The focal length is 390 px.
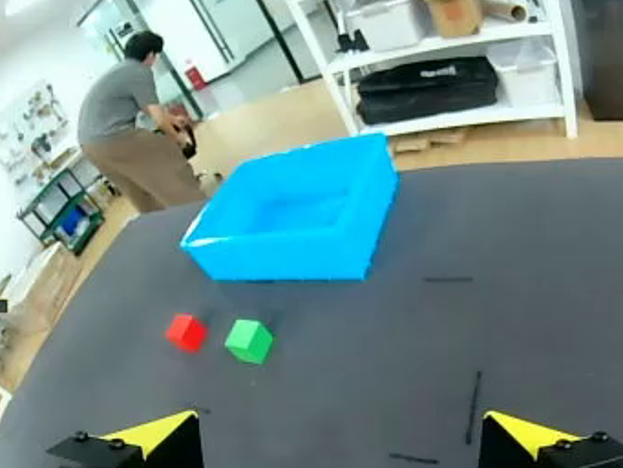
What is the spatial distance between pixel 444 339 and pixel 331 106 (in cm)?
271.2

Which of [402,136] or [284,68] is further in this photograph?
[284,68]

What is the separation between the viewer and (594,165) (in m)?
0.345

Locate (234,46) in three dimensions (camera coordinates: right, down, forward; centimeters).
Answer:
(-82.8, -196.2, 365.3)

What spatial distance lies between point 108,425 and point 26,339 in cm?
300.3

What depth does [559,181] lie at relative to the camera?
353 mm

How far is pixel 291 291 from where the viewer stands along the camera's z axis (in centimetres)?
41.6

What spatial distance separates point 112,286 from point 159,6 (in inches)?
156.11

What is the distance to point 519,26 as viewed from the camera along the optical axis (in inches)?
49.34

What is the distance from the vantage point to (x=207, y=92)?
159.58 inches

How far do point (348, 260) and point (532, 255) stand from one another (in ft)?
0.564

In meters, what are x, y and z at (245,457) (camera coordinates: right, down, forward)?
(-0.060, 0.186, 0.285)

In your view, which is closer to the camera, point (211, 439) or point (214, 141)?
point (211, 439)

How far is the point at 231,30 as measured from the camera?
353.6 cm

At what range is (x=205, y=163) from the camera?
3082mm

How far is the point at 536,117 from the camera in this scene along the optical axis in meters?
1.515

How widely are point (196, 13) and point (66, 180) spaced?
6.955 feet

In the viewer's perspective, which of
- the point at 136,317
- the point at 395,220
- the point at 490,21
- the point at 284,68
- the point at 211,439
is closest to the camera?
the point at 211,439

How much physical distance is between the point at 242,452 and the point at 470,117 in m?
1.758

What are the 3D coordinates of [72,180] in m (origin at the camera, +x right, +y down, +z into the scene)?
(-2.498, -0.636, 3.465)

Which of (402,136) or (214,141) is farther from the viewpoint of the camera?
(214,141)

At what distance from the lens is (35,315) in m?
2.338

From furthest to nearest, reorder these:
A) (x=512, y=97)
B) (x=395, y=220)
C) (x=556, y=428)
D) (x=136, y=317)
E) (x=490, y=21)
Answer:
(x=512, y=97) > (x=490, y=21) > (x=136, y=317) > (x=395, y=220) > (x=556, y=428)
